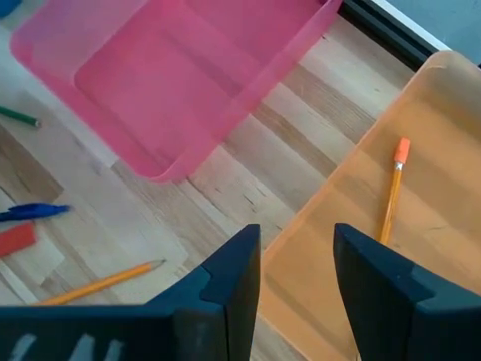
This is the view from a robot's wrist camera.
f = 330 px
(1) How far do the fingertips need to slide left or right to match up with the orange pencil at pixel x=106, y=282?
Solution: 163 mm left
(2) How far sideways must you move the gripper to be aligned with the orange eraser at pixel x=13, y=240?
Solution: 256 mm left
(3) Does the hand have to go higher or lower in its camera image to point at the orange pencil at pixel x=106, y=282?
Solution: Down
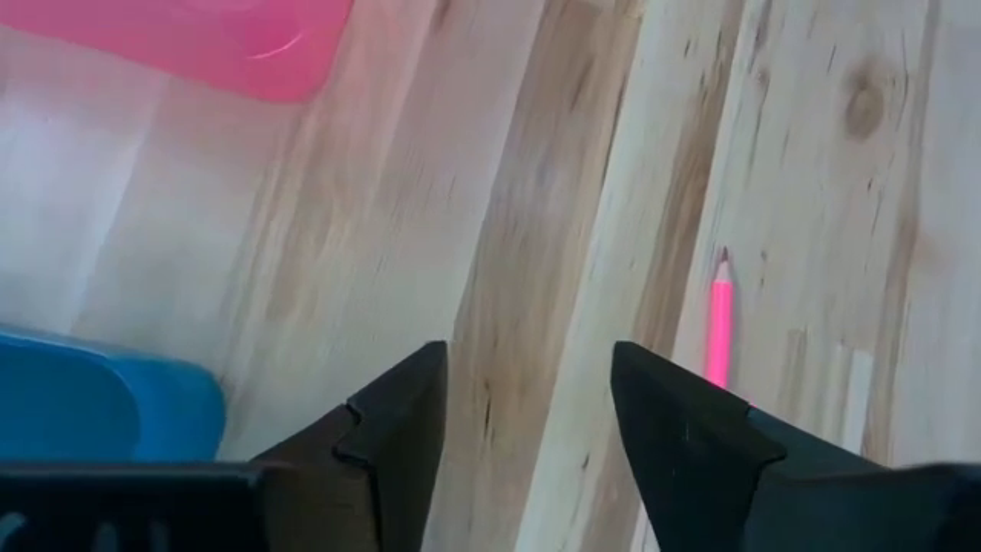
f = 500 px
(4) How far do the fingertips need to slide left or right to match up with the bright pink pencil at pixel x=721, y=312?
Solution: 84 mm right
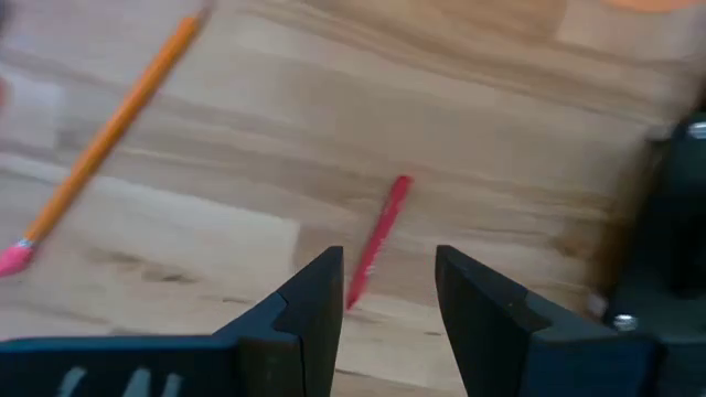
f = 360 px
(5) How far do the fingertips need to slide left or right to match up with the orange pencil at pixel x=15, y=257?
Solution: 216 mm left
